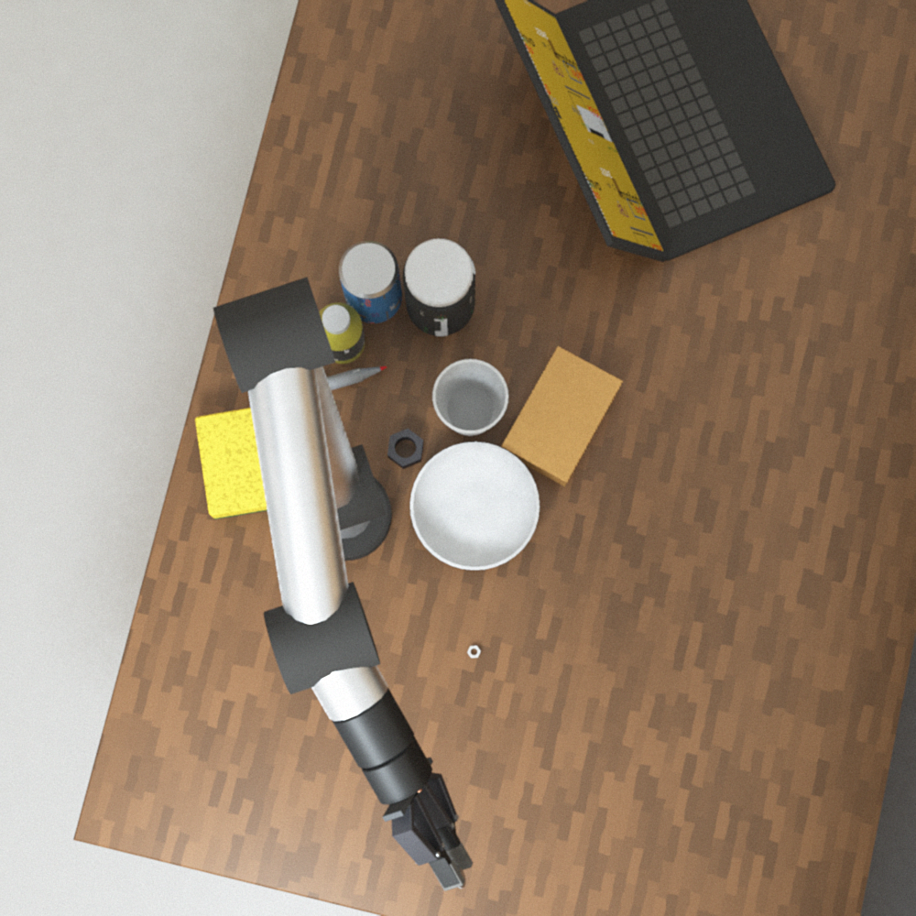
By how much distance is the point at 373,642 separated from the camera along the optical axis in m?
1.618

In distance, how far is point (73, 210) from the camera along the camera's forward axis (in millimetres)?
2812

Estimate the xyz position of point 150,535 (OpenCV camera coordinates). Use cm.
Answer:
(-46.9, 11.8, 272.5)

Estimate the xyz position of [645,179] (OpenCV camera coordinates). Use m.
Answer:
(0.220, -0.327, 2.096)

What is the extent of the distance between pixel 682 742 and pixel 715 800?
0.073m

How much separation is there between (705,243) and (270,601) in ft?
2.140

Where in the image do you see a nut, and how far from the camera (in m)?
(402, 437), 2.039 m

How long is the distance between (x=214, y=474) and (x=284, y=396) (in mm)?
502

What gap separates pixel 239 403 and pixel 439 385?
0.243 m

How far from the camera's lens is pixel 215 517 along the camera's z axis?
2.028 metres

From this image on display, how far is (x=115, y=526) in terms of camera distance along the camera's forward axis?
272.8 cm

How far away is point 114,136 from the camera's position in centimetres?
283.2

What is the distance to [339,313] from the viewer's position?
1969 millimetres

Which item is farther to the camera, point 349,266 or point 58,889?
point 58,889

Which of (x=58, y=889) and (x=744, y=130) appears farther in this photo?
(x=58, y=889)

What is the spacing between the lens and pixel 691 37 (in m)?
2.125

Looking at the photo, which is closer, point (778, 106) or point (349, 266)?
point (349, 266)

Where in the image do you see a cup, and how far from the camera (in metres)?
(470, 397), 2.062 metres

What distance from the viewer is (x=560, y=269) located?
6.859 ft
